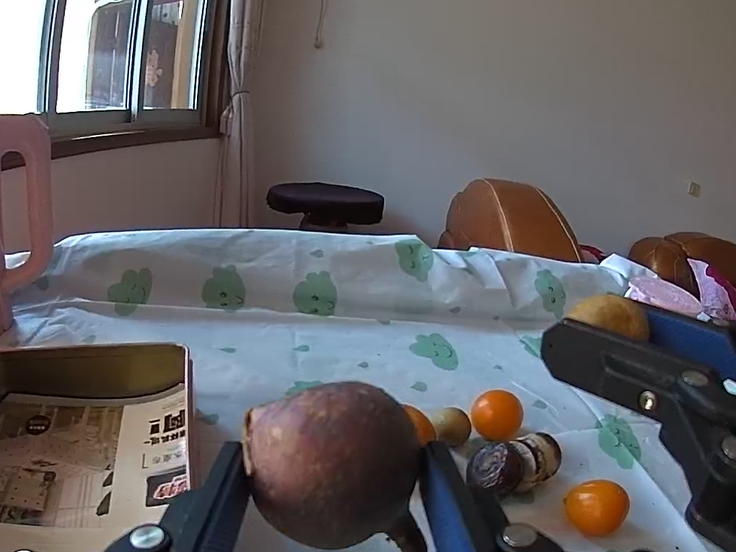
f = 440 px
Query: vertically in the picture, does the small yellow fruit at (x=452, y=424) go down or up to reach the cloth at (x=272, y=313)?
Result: up
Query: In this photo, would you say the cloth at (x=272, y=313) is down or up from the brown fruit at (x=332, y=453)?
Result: up
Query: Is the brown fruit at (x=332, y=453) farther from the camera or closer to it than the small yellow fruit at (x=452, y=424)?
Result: closer
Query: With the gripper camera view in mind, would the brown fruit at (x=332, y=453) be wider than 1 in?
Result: Yep
